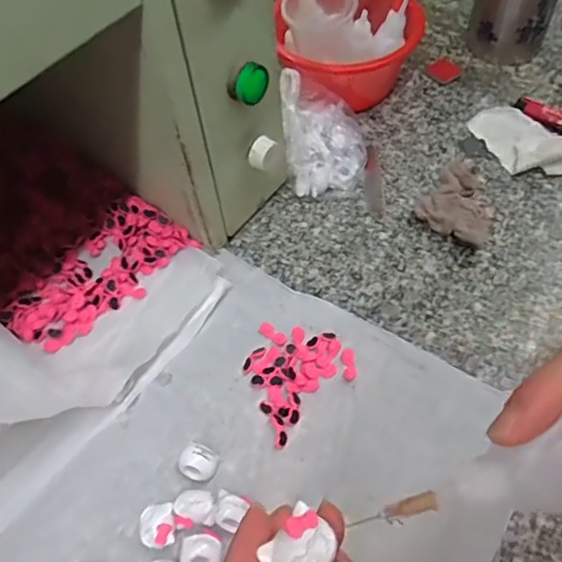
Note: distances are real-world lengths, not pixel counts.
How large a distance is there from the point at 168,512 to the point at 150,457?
0.045 meters

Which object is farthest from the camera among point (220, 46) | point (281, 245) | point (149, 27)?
point (281, 245)

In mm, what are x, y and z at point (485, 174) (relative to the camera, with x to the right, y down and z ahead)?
(187, -98, 521)

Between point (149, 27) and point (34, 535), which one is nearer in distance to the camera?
point (149, 27)

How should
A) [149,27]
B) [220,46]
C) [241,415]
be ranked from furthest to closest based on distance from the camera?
[241,415] > [220,46] > [149,27]

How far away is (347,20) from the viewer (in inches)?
21.61

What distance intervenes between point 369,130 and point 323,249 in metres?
0.155

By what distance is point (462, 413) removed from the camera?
0.395 metres

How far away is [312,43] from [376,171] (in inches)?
5.87

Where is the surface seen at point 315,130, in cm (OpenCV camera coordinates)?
(3.1, -13.6, 51.1)

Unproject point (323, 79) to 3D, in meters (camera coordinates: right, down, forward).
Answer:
(0.040, -0.191, 0.540)

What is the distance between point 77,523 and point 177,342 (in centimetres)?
13.9

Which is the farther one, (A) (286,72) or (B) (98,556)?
(A) (286,72)

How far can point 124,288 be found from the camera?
0.444 m

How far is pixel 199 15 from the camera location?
33.3cm

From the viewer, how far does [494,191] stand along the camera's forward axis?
509 mm

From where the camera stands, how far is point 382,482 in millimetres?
380

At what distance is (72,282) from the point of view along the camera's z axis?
454 millimetres

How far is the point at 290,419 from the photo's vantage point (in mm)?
399

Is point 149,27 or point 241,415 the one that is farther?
point 241,415

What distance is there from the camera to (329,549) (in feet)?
0.654

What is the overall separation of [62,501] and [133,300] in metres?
0.150

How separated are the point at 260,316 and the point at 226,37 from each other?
0.675 feet
